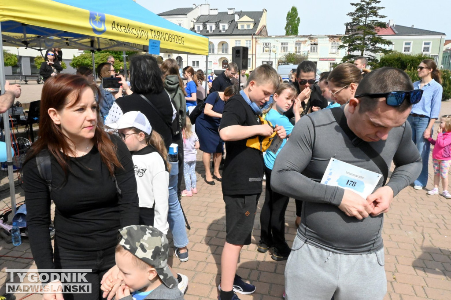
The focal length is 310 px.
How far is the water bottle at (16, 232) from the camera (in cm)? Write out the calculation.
Endpoints: (13, 222), (17, 246)
Real span: about 28.7 cm
Span in the image = sqrt((17 - 13)^2 + (246 - 222)^2) = 24 px
Depth = focal length * real span / span in the image = 310 * 28.7 / 24 = 370.7 cm
